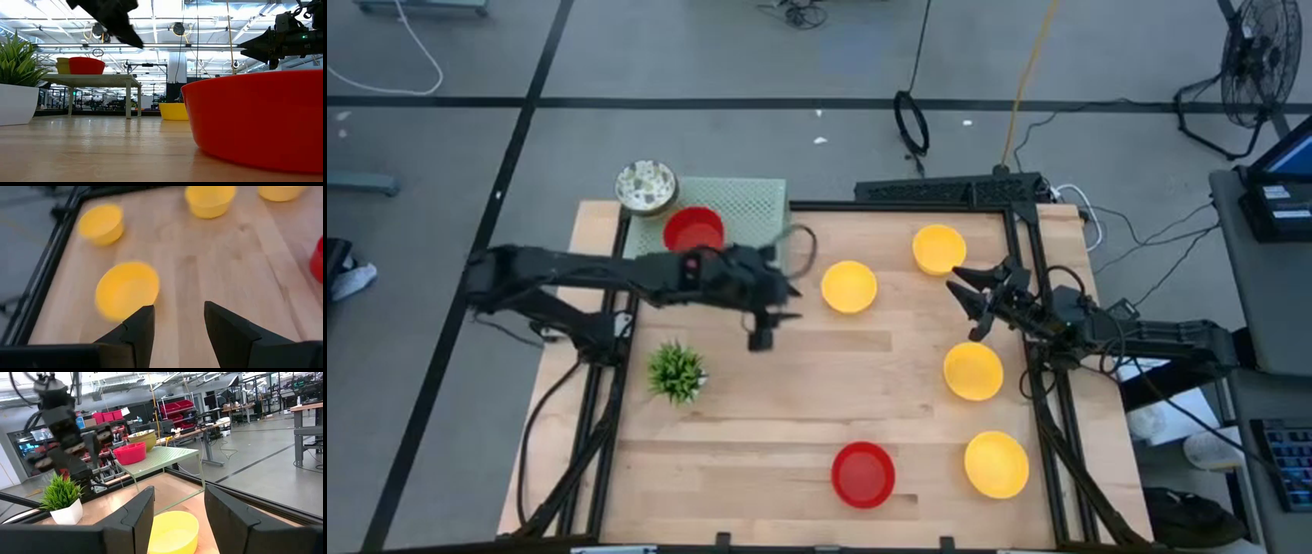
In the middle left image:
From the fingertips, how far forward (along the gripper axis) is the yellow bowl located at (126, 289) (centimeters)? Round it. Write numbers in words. twenty-one centimetres
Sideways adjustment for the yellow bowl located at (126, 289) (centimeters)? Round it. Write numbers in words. left: eight centimetres
